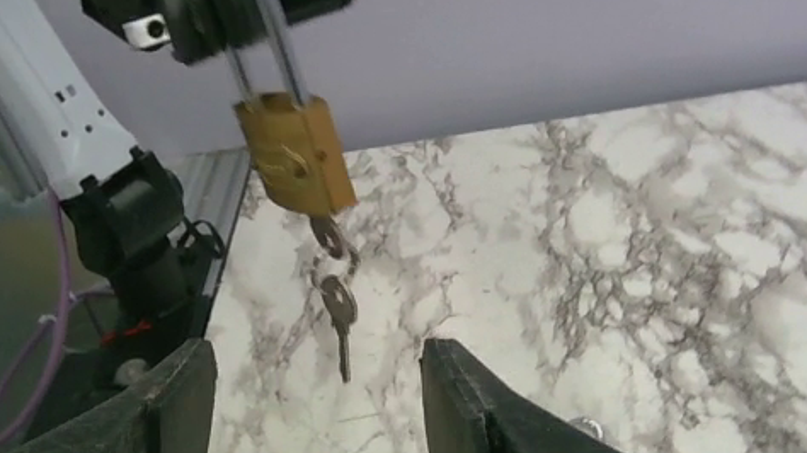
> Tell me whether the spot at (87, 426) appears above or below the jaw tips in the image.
Below.
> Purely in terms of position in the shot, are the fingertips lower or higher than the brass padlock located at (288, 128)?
Lower.
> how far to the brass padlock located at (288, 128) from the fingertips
49mm.
